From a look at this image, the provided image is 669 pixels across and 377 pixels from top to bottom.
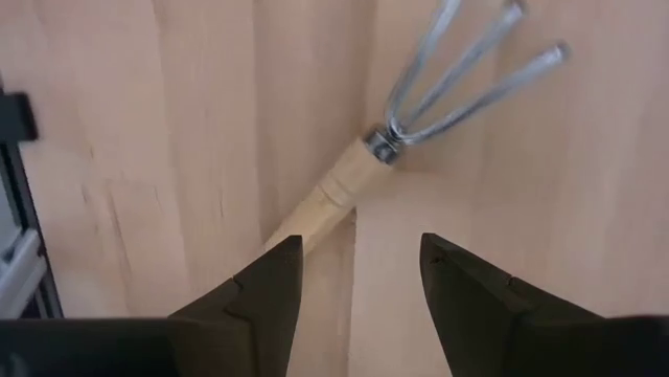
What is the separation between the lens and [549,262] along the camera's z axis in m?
0.130

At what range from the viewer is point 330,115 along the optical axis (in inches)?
5.36

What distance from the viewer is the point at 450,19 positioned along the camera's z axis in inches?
4.55

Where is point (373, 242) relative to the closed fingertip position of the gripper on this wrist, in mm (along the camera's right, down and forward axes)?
(7, 4, 38)

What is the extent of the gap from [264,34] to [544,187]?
122 millimetres

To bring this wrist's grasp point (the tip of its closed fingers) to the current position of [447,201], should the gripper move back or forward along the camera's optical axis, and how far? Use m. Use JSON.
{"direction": "forward", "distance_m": 0.025}

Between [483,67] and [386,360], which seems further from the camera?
[386,360]

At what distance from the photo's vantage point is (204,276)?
6.95 inches

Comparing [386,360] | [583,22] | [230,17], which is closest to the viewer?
[583,22]

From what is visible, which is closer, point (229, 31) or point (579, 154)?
point (579, 154)

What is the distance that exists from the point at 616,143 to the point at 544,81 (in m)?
0.032

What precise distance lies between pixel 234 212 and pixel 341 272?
5.8 cm

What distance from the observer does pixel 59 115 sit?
172 mm

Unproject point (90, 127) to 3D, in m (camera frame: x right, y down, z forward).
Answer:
(-0.122, -0.032, 0.169)

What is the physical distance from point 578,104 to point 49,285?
0.960ft

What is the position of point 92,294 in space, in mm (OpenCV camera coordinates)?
(-145, 63, 203)

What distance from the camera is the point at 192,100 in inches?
5.91

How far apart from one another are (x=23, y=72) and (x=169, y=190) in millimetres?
97

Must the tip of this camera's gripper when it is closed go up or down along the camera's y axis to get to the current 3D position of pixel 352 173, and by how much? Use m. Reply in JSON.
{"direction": "up", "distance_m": 0.025}

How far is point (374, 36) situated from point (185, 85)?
0.279 ft

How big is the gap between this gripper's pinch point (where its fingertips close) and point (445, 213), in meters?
0.045

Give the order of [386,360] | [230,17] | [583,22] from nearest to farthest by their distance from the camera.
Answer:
[583,22] → [230,17] → [386,360]

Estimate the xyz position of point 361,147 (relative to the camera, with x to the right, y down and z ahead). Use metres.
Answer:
(0.011, -0.016, 0.123)

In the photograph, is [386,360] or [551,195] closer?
[551,195]

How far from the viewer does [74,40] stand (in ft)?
0.516

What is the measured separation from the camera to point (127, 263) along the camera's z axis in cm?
18.8

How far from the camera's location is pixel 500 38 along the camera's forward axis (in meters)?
0.114
